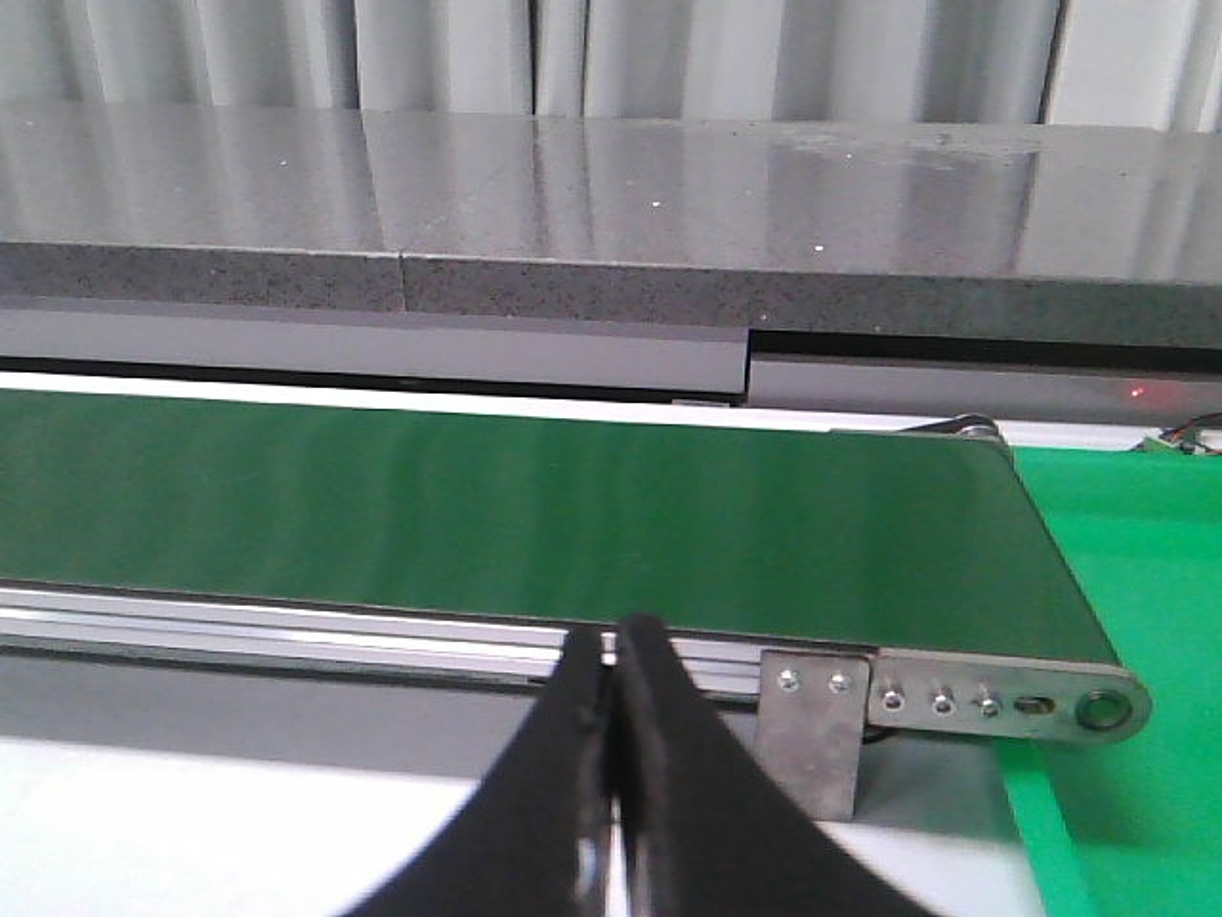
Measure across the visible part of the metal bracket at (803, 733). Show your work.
True size ≈ 3.3 cm
Opposite edges: (757, 729), (860, 740)
Size in the image = √((860 - 757)² + (740 - 729)²) = 104 px
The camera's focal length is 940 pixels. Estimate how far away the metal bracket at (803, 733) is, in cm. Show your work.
Depth = focal length × true size / size in the image = 940 × 3.3 / 104 = 29.8 cm
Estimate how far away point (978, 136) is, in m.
1.029
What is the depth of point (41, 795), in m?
0.334
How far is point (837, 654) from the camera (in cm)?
29.6
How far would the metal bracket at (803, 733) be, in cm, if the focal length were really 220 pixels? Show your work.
Depth = focal length × true size / size in the image = 220 × 3.3 / 104 = 7.0 cm
